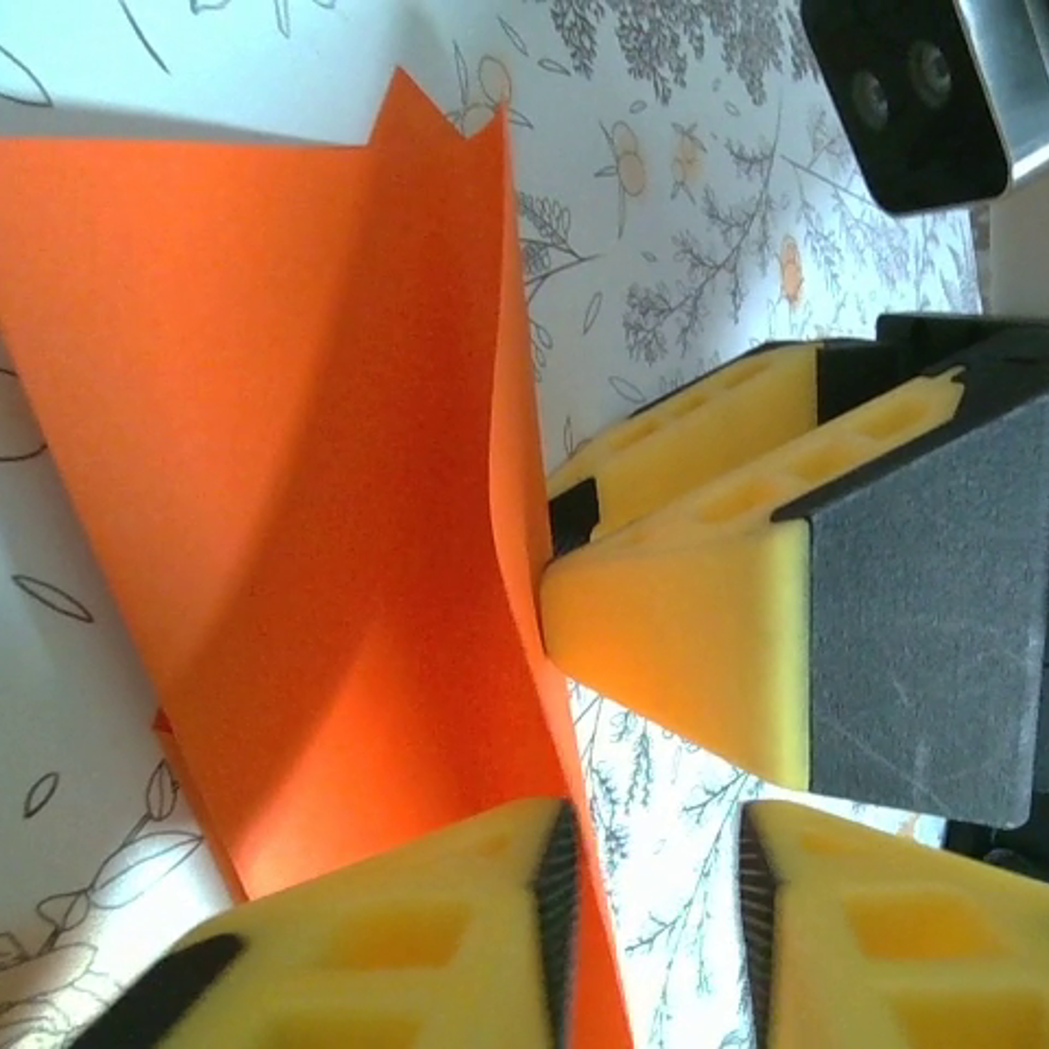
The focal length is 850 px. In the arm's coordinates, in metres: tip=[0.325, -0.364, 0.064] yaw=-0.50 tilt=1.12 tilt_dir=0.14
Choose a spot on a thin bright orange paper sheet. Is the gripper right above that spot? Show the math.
Thin bright orange paper sheet: pixel (267, 339)
Where the gripper would land: (381, 798)
Gap right in the picture ≈ -0.021 m
Gap up in the picture ≈ 0.058 m
Picture right, in the arm's axes = (cos(yaw), sin(yaw)) = (cos(-0.50), sin(-0.50)) = (0.878, -0.479)
Picture up, in the arm's axes = (-sin(yaw), cos(yaw)) = (0.479, 0.878)
Move = gap right × picture right + gap up × picture up = -0.021 × (0.878, -0.479) + 0.058 × (0.479, 0.878) = (0.009, 0.061) m
Goal = tip + move = (0.325, -0.364) + (0.009, 0.061) = (0.334, -0.303) m
Distance to move = √(0.009² + 0.061²) = 0.062 m
Lined up (within 0.02 m)? 0.062 ≥ 0.02, so no
